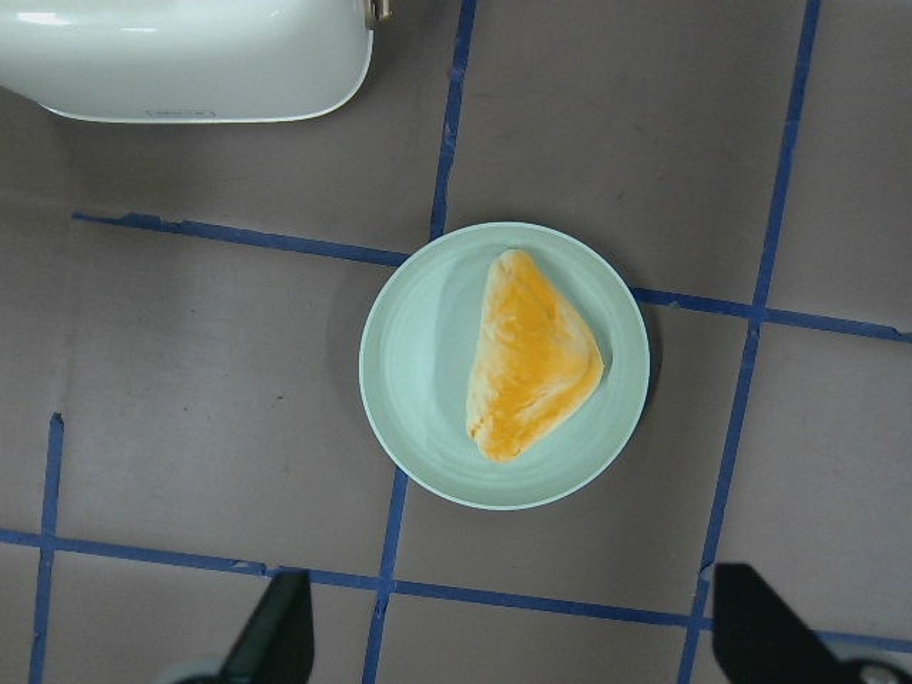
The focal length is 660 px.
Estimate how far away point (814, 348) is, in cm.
48.5
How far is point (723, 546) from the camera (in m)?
0.499
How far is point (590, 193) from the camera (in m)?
0.467
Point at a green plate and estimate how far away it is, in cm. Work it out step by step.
Position in the image: (419, 338)
Edges: (359, 366), (647, 366)
Apparent size = 647 - 359 = 288 px
True size ~ 20.1 cm
Depth = focal length * true size / apparent size = 660 * 20.1 / 288 = 46.1 cm
